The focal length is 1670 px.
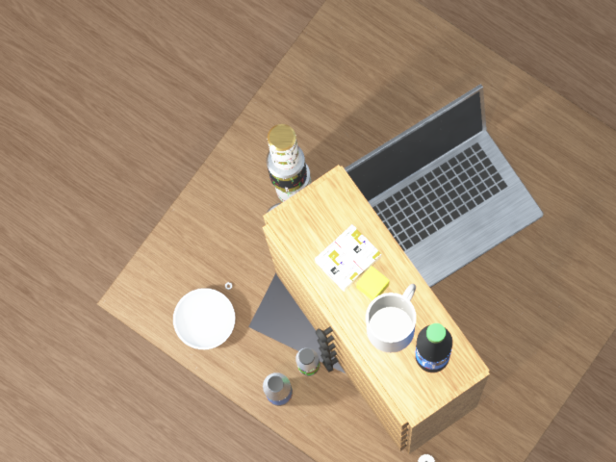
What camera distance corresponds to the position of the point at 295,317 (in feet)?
11.018

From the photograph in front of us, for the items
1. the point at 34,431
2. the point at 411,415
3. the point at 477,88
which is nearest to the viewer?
the point at 411,415

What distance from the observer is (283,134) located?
3081mm

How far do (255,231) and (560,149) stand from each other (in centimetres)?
64.5

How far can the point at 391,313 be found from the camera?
2.911 metres

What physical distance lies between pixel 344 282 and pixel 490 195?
0.594 meters

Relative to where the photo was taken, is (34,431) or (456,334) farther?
(34,431)

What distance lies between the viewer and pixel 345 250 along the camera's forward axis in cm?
291.6

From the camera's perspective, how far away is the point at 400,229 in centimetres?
337.8

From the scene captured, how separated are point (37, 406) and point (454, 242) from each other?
1.259 meters

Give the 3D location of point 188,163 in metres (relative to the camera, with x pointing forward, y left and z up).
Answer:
(4.208, 0.301, 0.171)

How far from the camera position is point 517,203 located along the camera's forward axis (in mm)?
3381

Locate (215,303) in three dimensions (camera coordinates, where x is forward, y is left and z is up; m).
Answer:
(3.364, 0.187, -0.146)

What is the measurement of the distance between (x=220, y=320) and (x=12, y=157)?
1.107 metres

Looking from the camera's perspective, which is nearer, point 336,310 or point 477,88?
point 336,310

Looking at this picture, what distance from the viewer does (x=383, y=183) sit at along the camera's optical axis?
132.11 inches

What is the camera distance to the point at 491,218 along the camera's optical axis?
337.6 cm
